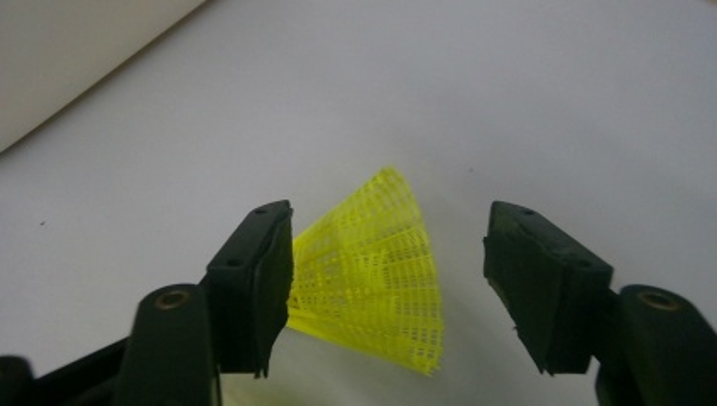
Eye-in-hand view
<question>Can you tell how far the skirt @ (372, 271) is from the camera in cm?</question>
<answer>Roughly 13 cm.</answer>
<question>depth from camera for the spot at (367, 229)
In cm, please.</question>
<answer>Roughly 14 cm.</answer>
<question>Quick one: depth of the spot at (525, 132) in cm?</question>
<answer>Roughly 16 cm.</answer>
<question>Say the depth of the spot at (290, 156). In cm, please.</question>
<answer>Roughly 17 cm.</answer>
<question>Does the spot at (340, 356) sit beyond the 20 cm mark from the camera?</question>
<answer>Nope.</answer>
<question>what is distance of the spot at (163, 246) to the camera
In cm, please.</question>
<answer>Roughly 17 cm.</answer>
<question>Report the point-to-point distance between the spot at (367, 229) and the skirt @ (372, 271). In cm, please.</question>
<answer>Roughly 2 cm.</answer>
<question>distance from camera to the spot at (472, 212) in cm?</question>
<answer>Roughly 15 cm.</answer>
